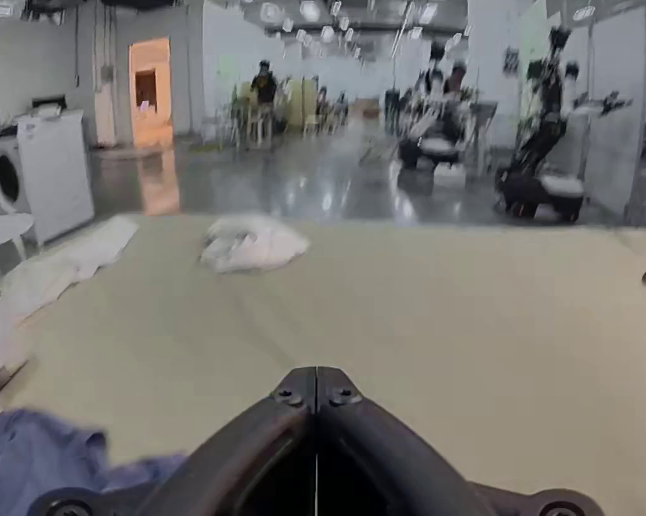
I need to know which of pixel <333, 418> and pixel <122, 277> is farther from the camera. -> Pixel <122, 277>.
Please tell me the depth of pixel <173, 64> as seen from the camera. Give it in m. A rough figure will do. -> About 5.9 meters.
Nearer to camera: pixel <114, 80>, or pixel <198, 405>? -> Pixel <198, 405>.
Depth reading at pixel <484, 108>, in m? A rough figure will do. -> About 3.7 meters.
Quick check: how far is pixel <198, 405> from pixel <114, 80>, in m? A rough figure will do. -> About 7.9 meters.
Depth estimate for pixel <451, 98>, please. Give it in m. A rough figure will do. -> About 3.6 meters.
